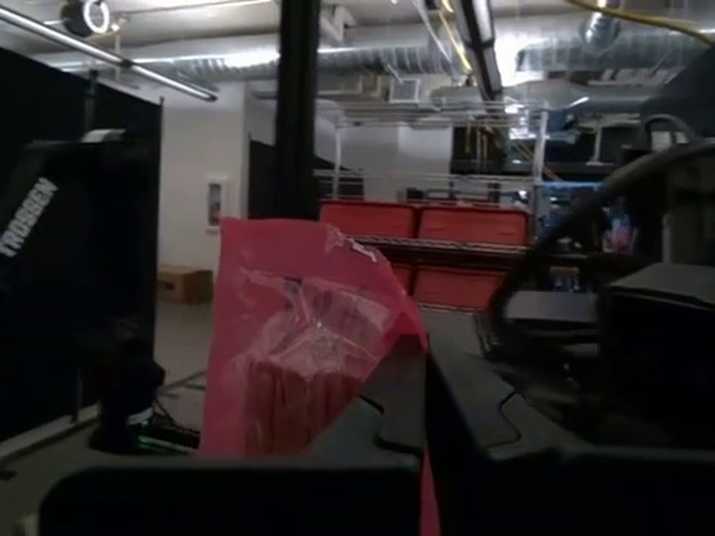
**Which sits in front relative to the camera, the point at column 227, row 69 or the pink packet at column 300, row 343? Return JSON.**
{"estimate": "pink packet at column 300, row 343"}

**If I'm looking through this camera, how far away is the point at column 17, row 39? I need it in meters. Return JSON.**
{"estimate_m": 4.082}

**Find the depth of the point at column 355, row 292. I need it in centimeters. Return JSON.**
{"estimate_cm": 11.6}

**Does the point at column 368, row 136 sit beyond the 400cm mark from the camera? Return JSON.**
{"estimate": true}

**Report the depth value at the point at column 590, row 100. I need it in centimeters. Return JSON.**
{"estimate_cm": 467.6}

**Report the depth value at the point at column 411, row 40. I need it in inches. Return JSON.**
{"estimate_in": 174.9}

